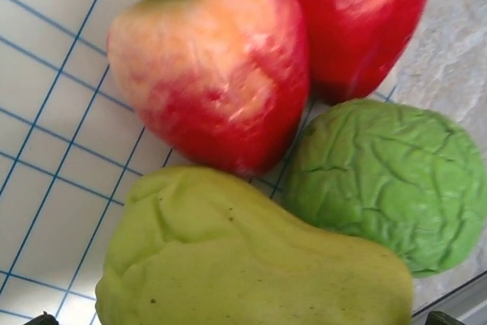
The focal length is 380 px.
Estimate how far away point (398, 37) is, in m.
0.134
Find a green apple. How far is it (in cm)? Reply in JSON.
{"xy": [385, 187], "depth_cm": 11.0}
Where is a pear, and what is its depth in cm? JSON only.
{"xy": [246, 278], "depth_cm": 8.3}
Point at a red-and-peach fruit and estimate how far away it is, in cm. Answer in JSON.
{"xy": [217, 68], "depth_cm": 9.5}
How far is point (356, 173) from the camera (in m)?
0.113
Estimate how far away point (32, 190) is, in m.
0.124
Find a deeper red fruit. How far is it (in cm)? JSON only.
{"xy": [361, 19], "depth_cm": 11.9}
